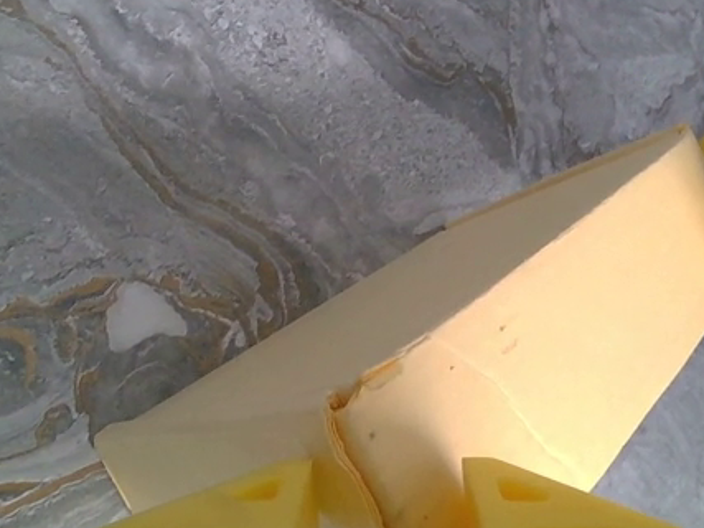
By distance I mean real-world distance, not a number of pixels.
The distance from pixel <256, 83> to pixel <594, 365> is 14.7 cm.
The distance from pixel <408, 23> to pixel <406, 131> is 5.2 cm.
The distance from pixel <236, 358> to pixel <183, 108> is 7.8 cm.
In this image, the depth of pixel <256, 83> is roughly 21.7 cm.
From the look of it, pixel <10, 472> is 15.0 cm from the camera.
